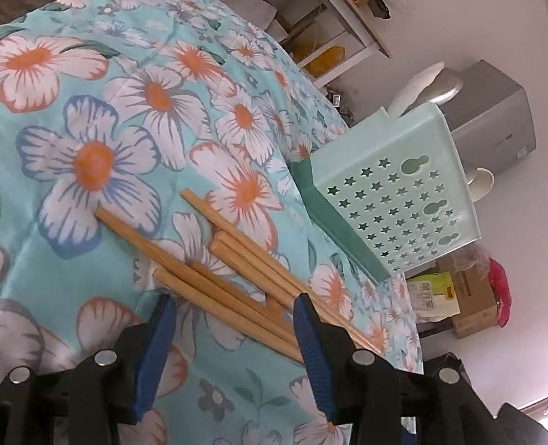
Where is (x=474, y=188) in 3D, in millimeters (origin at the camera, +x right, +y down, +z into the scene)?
(230, -39, 286)

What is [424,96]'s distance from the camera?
0.649 feet

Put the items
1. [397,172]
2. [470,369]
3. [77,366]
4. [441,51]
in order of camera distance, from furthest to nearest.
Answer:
[441,51], [470,369], [397,172], [77,366]

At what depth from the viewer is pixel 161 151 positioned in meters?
0.136

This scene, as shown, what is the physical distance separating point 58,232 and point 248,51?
277 mm

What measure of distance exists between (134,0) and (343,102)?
2.113 metres

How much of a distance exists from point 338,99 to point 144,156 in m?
2.115

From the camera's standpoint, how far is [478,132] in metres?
1.696

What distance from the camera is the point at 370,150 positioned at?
220mm

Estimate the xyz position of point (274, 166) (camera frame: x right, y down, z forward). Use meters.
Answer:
(0.001, -0.041, 0.216)

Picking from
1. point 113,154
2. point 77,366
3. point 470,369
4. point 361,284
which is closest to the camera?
point 77,366

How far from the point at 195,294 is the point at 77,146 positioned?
0.077m

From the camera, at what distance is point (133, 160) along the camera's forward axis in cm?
11.7

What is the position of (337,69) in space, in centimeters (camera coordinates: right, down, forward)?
(24.3, -55.0, 97.3)

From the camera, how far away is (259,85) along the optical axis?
0.839 feet

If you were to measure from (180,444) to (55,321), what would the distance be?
0.203 feet

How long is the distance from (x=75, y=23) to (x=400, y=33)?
238.7 cm

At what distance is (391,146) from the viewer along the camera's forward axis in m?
0.213

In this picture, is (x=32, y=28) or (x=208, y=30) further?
(x=208, y=30)

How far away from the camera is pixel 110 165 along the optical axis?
0.106m

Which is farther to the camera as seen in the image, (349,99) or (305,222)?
(349,99)

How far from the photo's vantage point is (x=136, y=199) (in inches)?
4.40

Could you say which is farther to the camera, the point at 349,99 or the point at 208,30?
the point at 349,99
